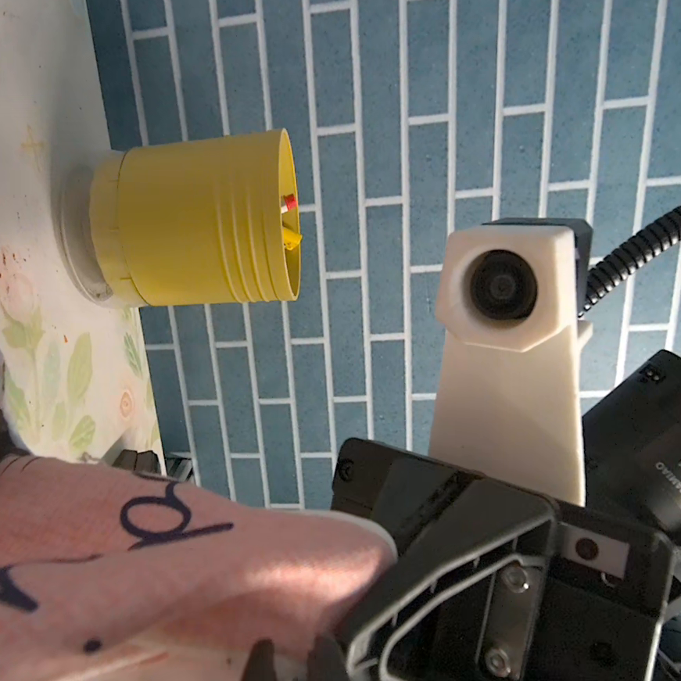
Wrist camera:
the yellow cup z-depth - 343 mm
the yellow cup length estimate - 161 mm
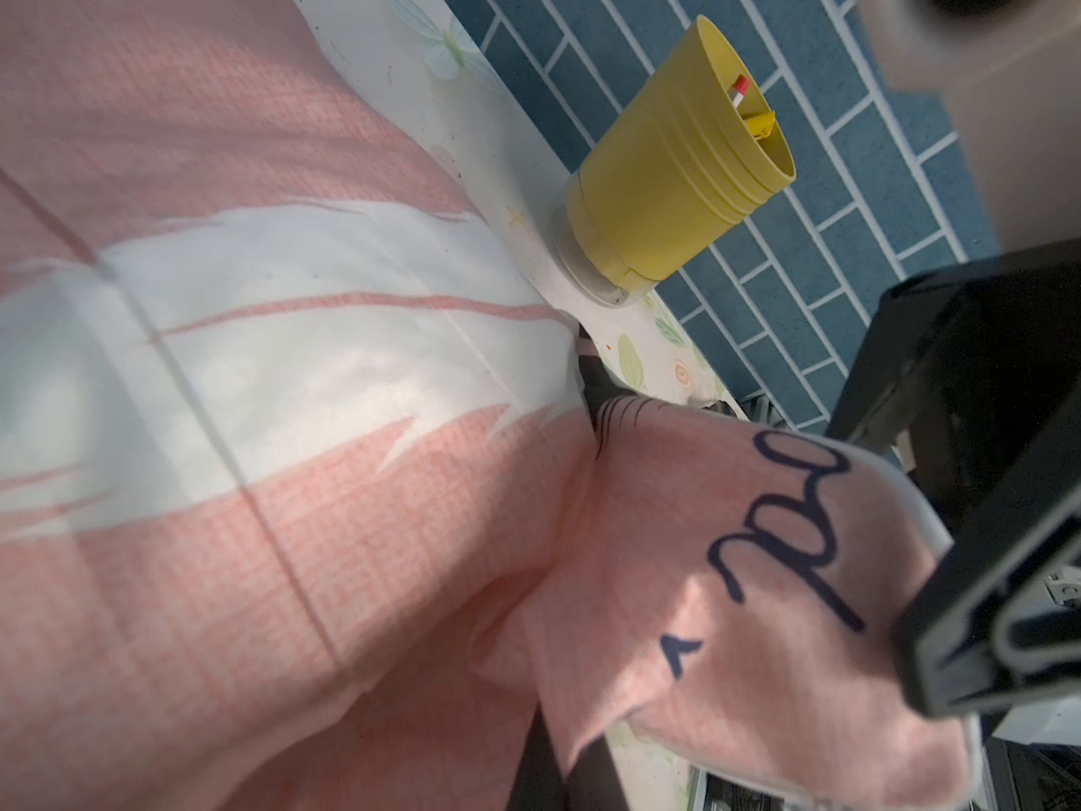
the yellow cup z-depth - 302 mm
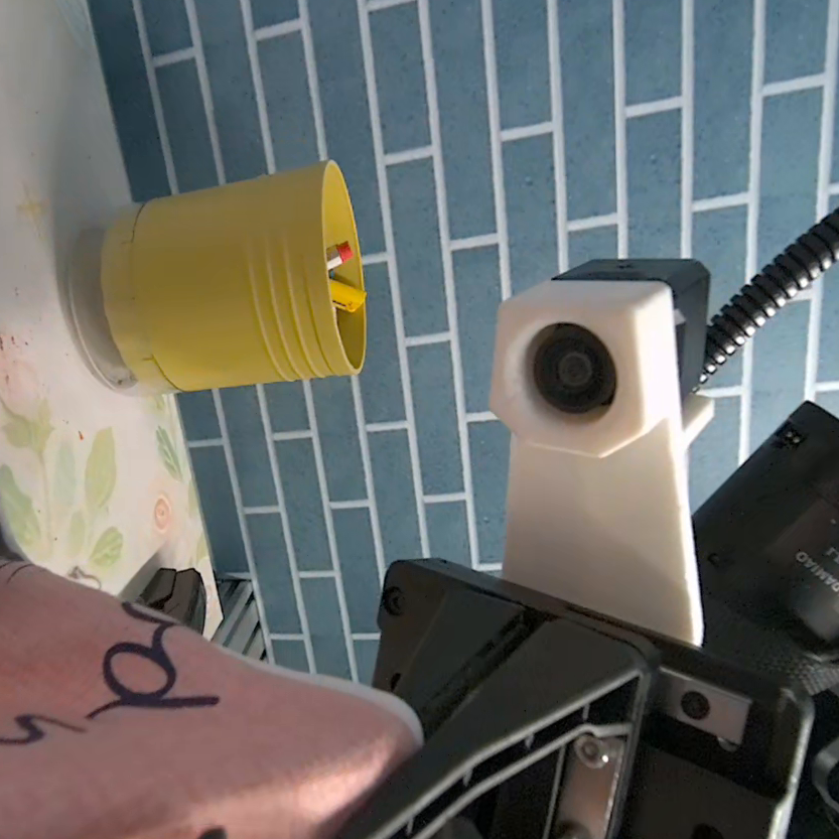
the yellow cup z-depth - 368 mm
